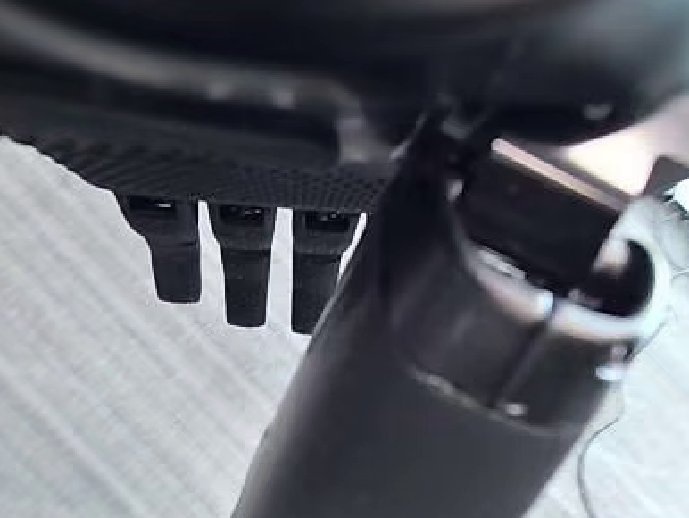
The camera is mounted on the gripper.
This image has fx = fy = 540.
> Looking at this photo, would you say the spot at (600, 213) is nearer to the camera than the spot at (124, 195)?
yes
> So how far away from us is the spot at (539, 426) in this picture?
Around 60 mm.
> Which sits further from the lens, the spot at (507, 497) or the spot at (670, 502)?
The spot at (670, 502) is the farther one.
> How far does the camera sit from the spot at (224, 406)?
Its depth is about 753 mm.
> At what distance from the camera does the spot at (298, 454) appear?
The camera is 71 mm from the spot at (298, 454).
